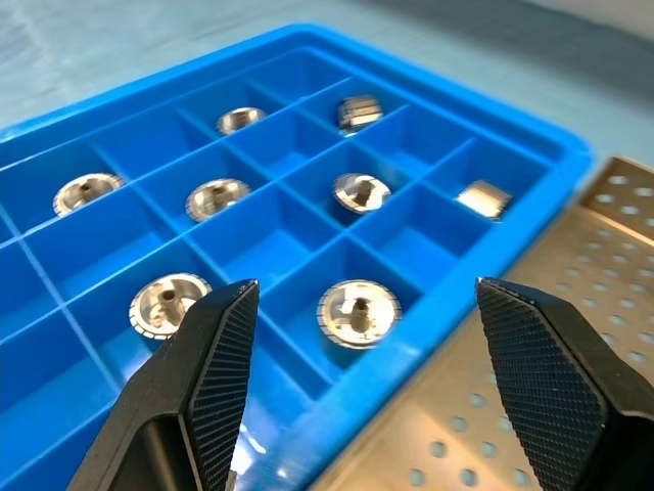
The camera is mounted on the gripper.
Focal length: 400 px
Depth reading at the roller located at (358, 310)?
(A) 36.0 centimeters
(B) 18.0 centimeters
(B) 18.0 centimeters
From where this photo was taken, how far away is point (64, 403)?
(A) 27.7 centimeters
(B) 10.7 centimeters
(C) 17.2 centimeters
(C) 17.2 centimeters
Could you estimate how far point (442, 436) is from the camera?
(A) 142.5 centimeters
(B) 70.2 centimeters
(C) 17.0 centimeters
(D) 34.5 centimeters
(C) 17.0 centimeters
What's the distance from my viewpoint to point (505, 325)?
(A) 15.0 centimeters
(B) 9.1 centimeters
(B) 9.1 centimeters
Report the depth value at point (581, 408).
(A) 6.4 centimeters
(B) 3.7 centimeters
(A) 6.4 centimeters
